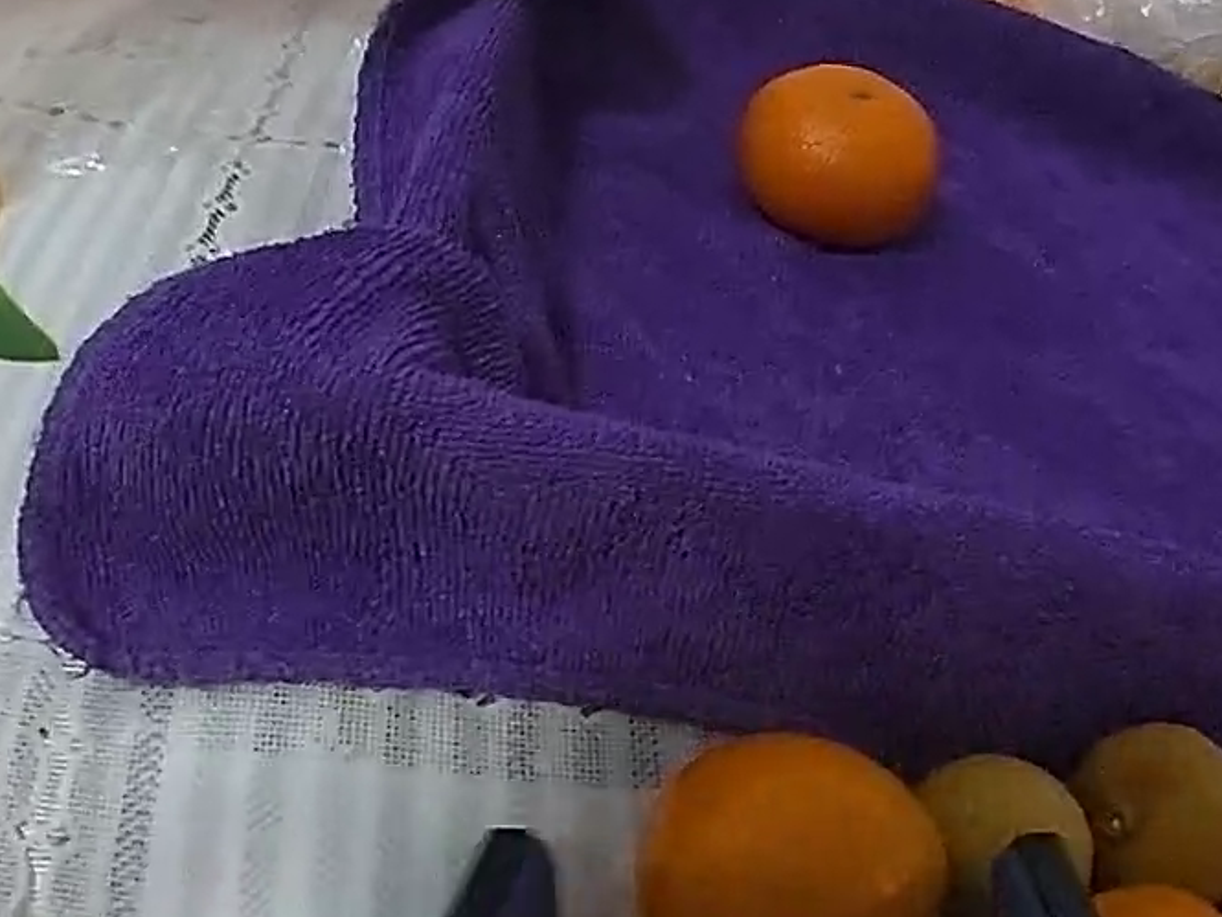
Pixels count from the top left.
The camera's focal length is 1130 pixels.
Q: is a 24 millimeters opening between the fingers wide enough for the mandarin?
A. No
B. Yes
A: A
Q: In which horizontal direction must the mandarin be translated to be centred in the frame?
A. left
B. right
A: A
